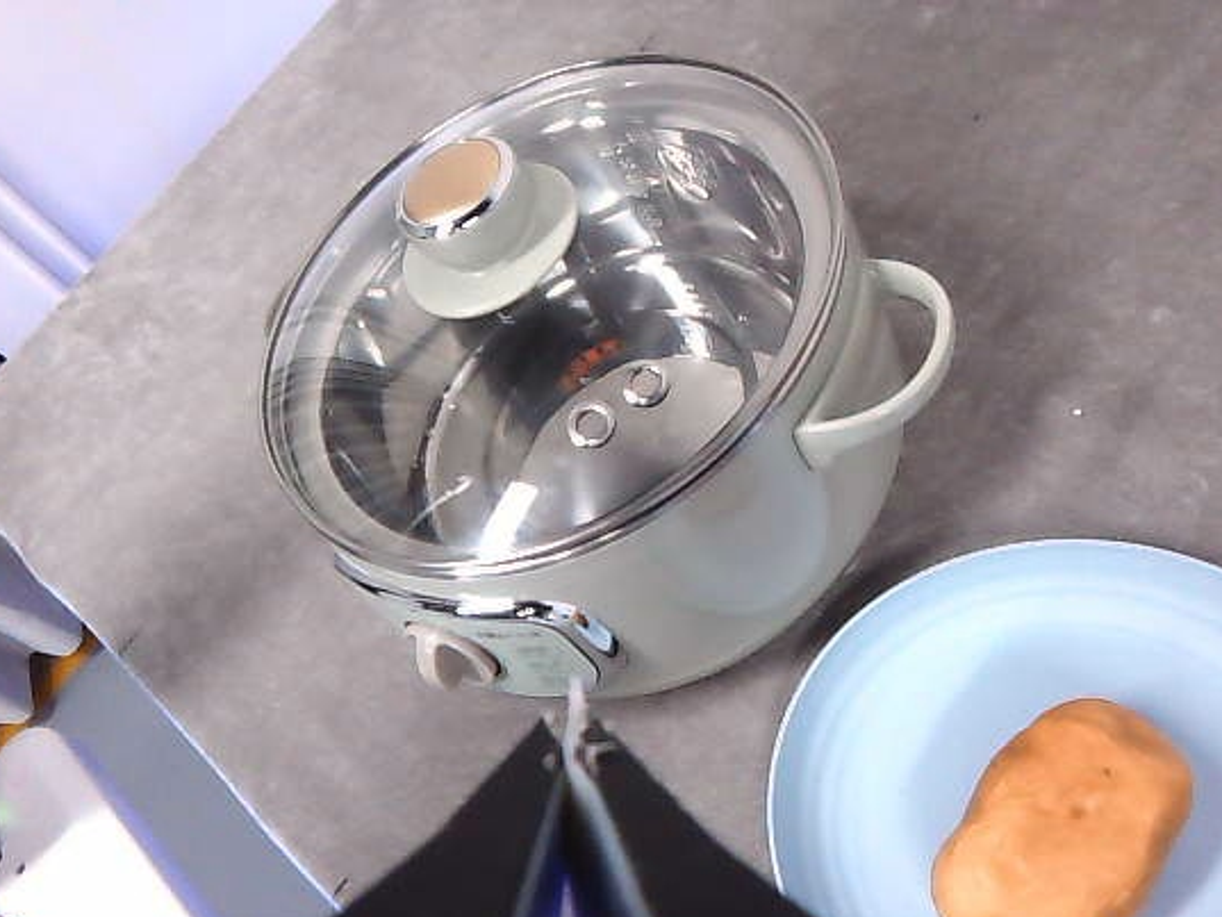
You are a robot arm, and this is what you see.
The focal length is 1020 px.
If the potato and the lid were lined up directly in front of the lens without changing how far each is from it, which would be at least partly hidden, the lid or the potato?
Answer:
The lid
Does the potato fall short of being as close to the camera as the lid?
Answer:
No
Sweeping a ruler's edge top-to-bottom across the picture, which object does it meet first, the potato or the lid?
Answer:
The lid
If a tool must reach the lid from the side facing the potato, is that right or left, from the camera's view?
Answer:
Right
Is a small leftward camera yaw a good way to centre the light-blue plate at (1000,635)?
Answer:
No
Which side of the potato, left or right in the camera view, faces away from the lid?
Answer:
Right
